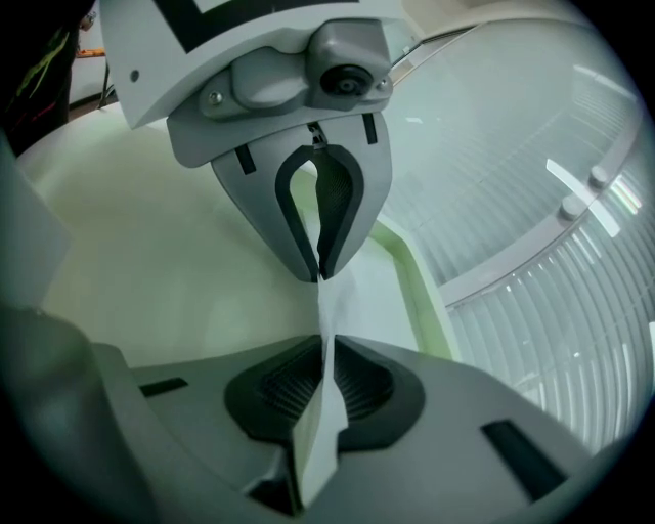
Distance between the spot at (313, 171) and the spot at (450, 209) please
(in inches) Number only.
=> 10.0
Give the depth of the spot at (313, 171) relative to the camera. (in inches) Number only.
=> 5.8
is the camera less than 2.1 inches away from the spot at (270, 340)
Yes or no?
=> no
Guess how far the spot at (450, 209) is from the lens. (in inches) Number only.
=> 9.2
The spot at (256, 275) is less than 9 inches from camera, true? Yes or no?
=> yes
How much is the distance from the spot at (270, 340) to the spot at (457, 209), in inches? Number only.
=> 13.1
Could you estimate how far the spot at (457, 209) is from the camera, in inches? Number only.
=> 8.7
